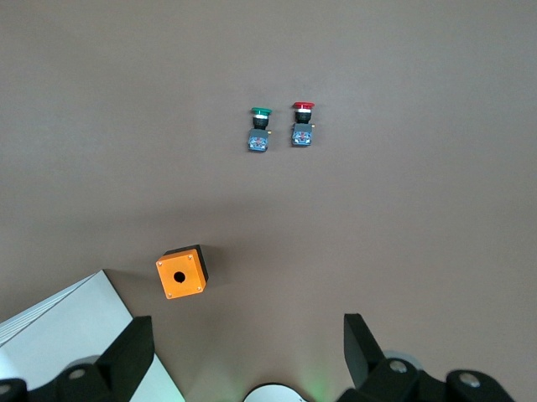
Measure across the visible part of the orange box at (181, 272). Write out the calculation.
Actual size ~ 8.5 cm
Endpoints: (160, 278), (205, 266)
Size in pixels = sqrt((205 - 160)**2 + (278 - 266)**2) = 47 px
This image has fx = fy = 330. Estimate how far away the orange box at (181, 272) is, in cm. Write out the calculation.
Distance from the camera = focal length * actual size / size in pixels = 330 * 8.5 / 47 = 59.7 cm
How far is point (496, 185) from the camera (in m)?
0.640
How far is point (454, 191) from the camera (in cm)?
64.2
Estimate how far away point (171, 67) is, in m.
0.602
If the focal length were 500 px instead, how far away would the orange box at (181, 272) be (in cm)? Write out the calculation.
Distance from the camera = focal length * actual size / size in pixels = 500 * 8.5 / 47 = 90.4 cm
